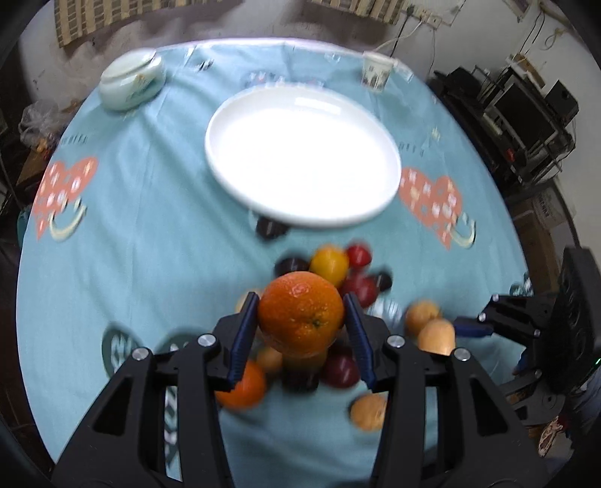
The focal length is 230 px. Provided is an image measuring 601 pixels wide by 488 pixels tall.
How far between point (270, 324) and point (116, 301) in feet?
0.62

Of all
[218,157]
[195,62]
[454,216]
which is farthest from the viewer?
[195,62]

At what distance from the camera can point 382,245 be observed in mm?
264

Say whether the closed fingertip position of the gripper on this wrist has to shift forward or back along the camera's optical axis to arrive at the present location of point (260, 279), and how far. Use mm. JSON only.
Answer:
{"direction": "forward", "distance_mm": 90}

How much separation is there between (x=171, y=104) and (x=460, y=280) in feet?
1.74

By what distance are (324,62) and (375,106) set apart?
0.19m

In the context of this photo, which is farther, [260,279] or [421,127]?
[421,127]

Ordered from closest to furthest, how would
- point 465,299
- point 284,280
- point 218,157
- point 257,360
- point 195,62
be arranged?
point 284,280 < point 257,360 < point 218,157 < point 465,299 < point 195,62

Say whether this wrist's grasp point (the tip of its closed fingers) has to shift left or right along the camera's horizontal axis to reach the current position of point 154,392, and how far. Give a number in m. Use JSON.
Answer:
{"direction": "left", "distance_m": 0.048}

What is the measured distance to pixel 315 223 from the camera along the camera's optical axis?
22.3 centimetres

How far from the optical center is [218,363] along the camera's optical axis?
6.6 cm

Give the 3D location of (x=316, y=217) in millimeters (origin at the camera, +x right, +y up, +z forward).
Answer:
(15, 19, 218)

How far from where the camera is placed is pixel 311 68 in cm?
40.8

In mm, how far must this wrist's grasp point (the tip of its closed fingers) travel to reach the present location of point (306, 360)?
71

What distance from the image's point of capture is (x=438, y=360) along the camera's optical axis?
0.07m

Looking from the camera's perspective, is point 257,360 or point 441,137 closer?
point 257,360

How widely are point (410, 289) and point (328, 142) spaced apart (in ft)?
0.74

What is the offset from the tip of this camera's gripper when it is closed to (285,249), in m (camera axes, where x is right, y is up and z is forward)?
(-0.015, 0.023, 0.107)

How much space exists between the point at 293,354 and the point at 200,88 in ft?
1.39

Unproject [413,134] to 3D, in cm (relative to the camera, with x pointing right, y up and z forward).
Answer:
(21.8, 20.0, 37.5)

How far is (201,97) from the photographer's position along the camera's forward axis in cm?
30.8

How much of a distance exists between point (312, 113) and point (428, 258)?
275mm

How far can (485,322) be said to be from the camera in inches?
5.45

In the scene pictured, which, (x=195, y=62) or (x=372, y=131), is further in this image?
(x=195, y=62)

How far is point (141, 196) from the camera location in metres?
0.22

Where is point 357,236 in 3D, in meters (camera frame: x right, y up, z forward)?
(0.065, 0.001, 0.259)

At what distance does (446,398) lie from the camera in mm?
50
